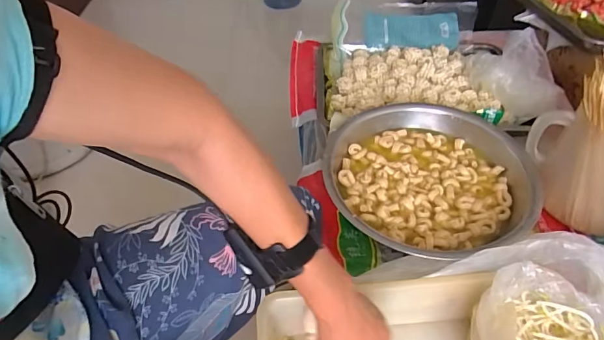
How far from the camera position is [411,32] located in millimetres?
991

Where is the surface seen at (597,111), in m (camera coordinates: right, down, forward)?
(0.398, -0.078, 0.535)

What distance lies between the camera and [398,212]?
1.984 feet

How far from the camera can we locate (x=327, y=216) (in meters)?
0.65

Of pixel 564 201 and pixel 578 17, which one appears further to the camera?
pixel 578 17

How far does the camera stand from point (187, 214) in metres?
0.50

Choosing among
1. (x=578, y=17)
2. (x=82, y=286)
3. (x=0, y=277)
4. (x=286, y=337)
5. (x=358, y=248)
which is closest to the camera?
(x=0, y=277)

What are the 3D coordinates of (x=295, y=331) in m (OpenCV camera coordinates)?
(-0.009, 0.209, 0.514)

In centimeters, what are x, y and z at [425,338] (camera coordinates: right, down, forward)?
(16.1, 21.8, 51.4)

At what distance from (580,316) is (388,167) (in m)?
0.33

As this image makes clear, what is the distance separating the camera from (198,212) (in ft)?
1.64

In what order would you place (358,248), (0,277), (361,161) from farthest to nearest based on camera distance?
(361,161) > (358,248) > (0,277)

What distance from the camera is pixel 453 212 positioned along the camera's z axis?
1.984ft

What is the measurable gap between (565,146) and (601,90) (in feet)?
0.35

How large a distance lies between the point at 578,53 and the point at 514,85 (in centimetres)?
18.5

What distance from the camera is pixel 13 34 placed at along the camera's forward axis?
162 millimetres

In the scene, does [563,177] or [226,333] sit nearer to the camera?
[226,333]

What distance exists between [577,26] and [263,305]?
793mm

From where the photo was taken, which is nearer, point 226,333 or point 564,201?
point 226,333

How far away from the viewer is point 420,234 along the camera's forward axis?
57.3 cm

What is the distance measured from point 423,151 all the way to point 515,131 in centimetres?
19.6

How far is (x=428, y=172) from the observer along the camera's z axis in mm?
662

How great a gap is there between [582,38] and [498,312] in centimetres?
60.3
